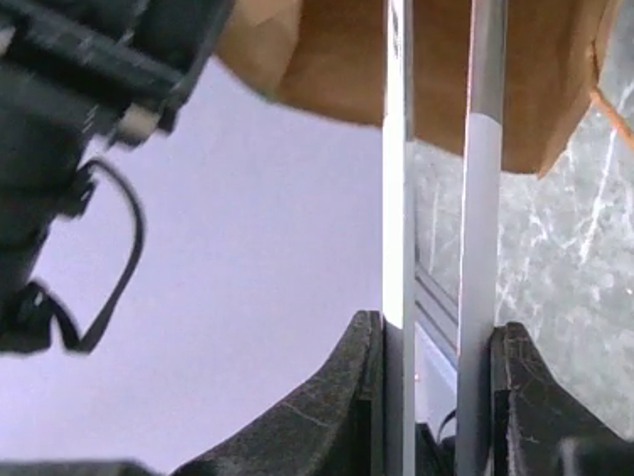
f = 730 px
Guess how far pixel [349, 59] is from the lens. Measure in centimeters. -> Approx. 26.7 cm
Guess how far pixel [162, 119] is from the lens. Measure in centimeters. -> Approx. 25.1 cm
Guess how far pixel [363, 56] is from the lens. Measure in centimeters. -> Approx. 26.6 cm
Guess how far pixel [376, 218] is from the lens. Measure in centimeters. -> Approx. 73.4 cm
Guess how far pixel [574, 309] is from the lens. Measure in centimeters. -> Approx. 41.8 cm
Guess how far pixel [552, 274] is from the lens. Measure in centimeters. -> Approx. 44.2 cm
